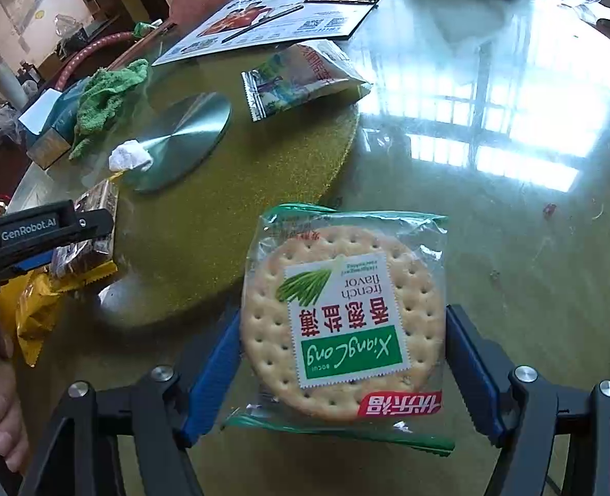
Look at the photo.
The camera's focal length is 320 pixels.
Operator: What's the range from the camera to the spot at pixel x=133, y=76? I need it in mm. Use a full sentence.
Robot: The spot at pixel x=133, y=76 is at a depth of 347 mm.
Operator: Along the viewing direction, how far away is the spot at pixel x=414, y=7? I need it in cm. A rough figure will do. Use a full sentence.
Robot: The spot at pixel x=414, y=7 lies at roughly 26 cm from the camera.
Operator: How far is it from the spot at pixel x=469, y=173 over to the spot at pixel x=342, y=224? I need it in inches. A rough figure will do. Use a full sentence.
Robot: The straight-line distance between the spot at pixel x=469, y=173 and the spot at pixel x=342, y=224 is 4 in.
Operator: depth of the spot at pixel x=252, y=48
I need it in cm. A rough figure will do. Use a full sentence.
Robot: From the viewpoint of this photo, the spot at pixel x=252, y=48 is 30 cm away.
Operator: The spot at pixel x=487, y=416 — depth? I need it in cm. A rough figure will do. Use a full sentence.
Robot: Relative to the camera, the spot at pixel x=487, y=416 sits at a depth of 6 cm.
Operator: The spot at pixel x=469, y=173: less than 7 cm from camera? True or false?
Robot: false
